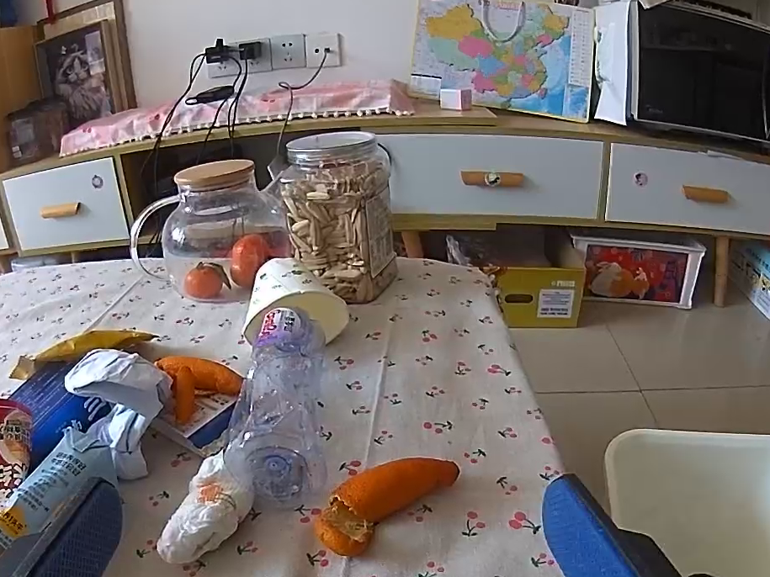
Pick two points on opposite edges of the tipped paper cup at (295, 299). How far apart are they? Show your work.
Physical size: about 7.5 cm
Endpoints: (250, 299), (342, 301)
Size in the image = sqrt((342 - 250)^2 + (301 - 299)^2) = 92 px
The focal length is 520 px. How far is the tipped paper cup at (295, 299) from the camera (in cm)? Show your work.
Distance from the camera = focal length * physical size / size in the image = 520 * 7.5 / 92 = 42.4 cm
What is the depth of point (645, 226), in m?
0.95
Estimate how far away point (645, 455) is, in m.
0.37
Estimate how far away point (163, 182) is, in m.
1.09
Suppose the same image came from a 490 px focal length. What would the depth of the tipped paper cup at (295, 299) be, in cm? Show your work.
Distance from the camera = focal length * physical size / size in the image = 490 * 7.5 / 92 = 39.9 cm
